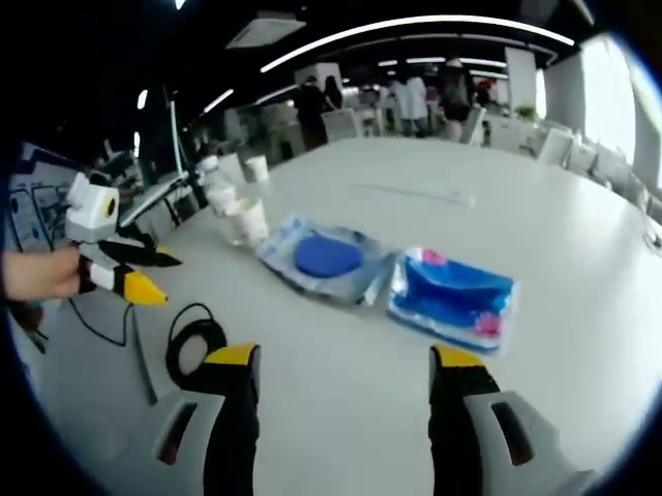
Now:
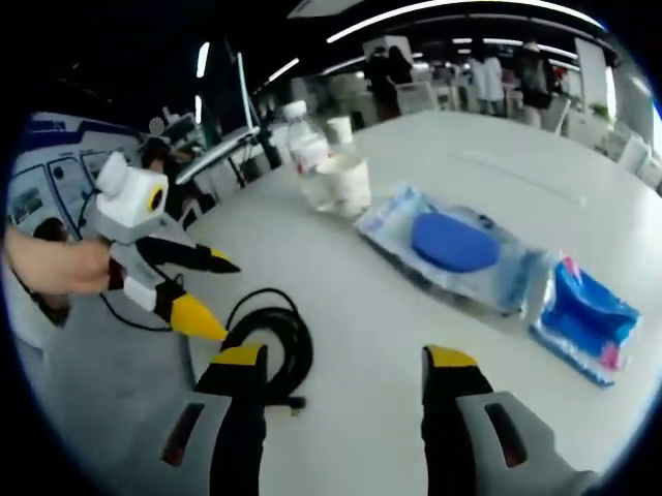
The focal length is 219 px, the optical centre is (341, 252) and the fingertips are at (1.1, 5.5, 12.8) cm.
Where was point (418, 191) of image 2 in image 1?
[304, 221]
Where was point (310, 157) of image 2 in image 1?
[223, 201]
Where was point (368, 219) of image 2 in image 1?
[265, 247]
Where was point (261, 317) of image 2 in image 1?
[194, 328]
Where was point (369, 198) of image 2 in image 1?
[267, 231]
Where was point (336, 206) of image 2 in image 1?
[243, 239]
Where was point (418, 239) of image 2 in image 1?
[299, 258]
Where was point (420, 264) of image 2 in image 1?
[298, 276]
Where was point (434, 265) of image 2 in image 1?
[309, 275]
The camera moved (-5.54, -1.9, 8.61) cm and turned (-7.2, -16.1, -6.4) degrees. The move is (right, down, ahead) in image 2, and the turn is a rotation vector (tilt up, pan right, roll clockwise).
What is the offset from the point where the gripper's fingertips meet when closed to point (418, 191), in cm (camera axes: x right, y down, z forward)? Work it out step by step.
Same point in image 1: (304, 221)
Lens distortion: too large to triangulate
Estimated depth ≈ 28.1 cm
Right of the camera ≈ 10.6 cm
Down from the camera ≈ -8.4 cm
Offset = (right, down, depth) - fingertips = (10.6, -8.4, 28.1) - (1.1, 5.5, 12.8) = (9.5, -13.9, 15.3) cm
Between the fingers? no
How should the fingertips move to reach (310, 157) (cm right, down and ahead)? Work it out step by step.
Same point in image 1: (223, 201)
Lens distortion: too large to triangulate
Estimated depth ≈ 28.6 cm
Right of the camera ≈ -4.3 cm
Down from the camera ≈ -13.4 cm
Offset = (right, down, depth) - fingertips = (-4.3, -13.4, 28.6) - (1.1, 5.5, 12.8) = (-5.4, -18.9, 15.8) cm
Between the fingers? no
